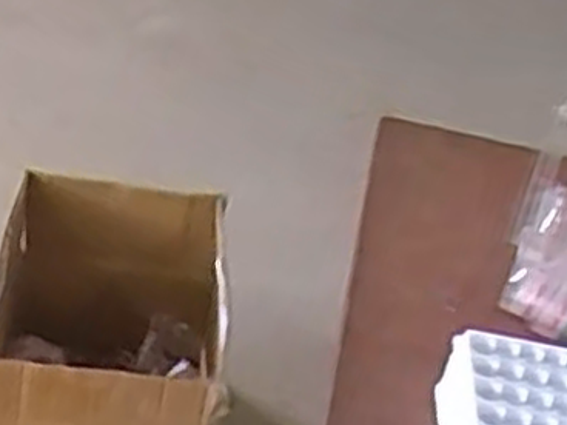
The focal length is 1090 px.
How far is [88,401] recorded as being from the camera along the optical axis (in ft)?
3.695

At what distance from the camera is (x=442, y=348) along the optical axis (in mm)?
578

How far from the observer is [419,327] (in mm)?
599

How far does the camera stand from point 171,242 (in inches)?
55.99

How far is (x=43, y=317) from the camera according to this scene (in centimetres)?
150.2

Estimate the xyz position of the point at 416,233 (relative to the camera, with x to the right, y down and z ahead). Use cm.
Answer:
(8.1, 1.3, 67.5)

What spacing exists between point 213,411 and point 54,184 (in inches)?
17.36

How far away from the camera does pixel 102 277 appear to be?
57.93 inches

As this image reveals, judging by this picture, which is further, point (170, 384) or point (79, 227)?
point (79, 227)

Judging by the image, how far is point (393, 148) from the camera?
2.492ft

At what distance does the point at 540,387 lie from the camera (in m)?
0.521

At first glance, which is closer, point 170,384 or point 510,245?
point 510,245

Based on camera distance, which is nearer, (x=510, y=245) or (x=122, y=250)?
(x=510, y=245)

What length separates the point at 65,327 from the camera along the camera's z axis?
59.08 inches

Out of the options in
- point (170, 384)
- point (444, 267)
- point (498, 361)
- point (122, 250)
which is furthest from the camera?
point (122, 250)

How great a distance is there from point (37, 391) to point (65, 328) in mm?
391

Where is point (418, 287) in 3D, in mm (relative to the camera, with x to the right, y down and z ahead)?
(76, 43, 628)

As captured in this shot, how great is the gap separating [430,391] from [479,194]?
0.208 m

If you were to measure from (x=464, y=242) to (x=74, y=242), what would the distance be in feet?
2.901

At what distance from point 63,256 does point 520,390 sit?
104.0 cm

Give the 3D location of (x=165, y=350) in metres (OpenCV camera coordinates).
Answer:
(-0.135, 0.158, 1.237)

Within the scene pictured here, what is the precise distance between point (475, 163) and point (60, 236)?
0.827 m

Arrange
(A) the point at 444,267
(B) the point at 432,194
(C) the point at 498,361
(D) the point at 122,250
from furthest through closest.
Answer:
(D) the point at 122,250 > (B) the point at 432,194 > (A) the point at 444,267 > (C) the point at 498,361
